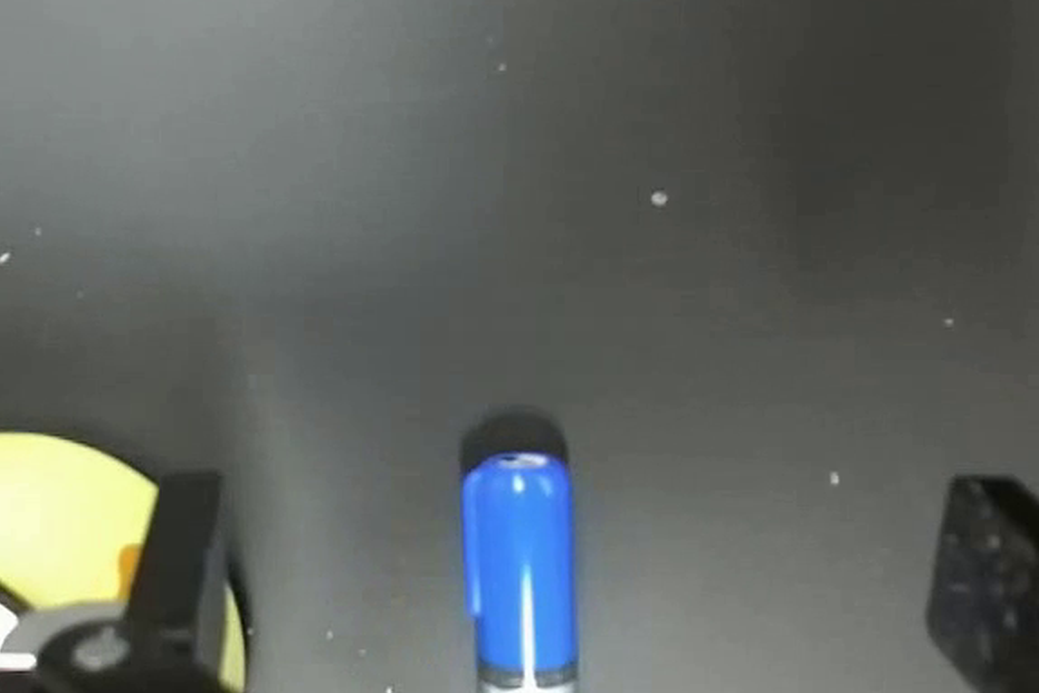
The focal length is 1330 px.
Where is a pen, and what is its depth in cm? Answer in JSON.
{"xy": [514, 447], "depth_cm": 24.7}
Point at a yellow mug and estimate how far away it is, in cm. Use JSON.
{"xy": [22, 502], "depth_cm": 21.4}
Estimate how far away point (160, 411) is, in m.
0.253
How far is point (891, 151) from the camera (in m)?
0.232
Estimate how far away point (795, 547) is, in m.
0.245
